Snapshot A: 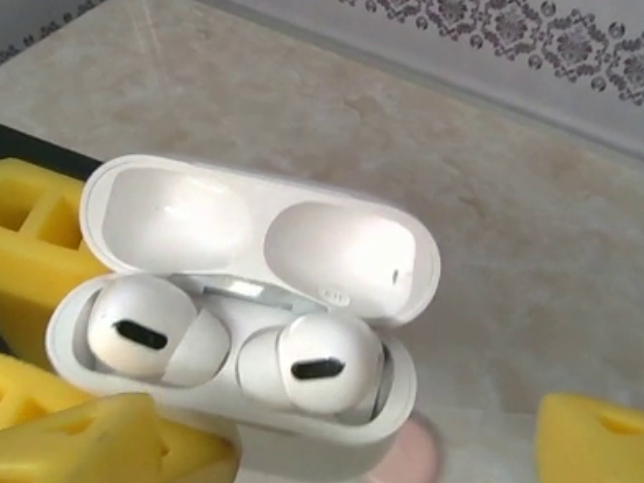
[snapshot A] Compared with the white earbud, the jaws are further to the right in the image.
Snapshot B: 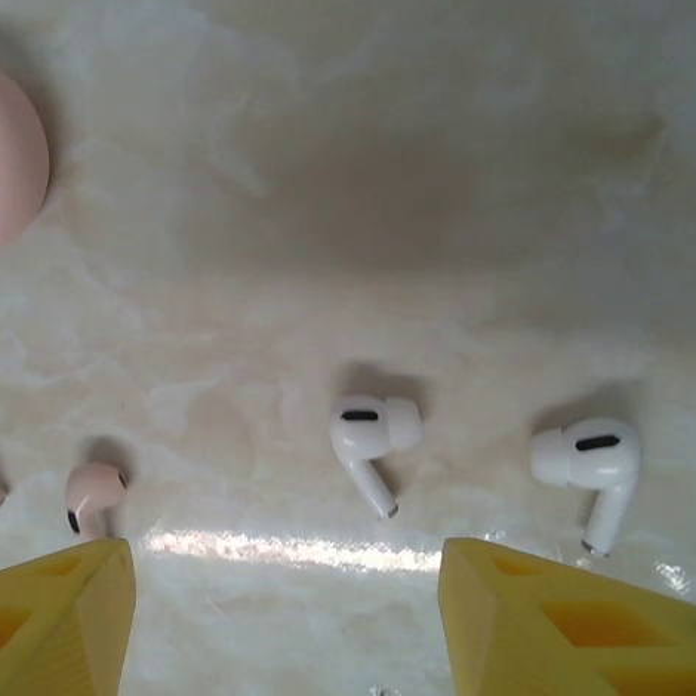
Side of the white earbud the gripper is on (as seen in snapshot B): left
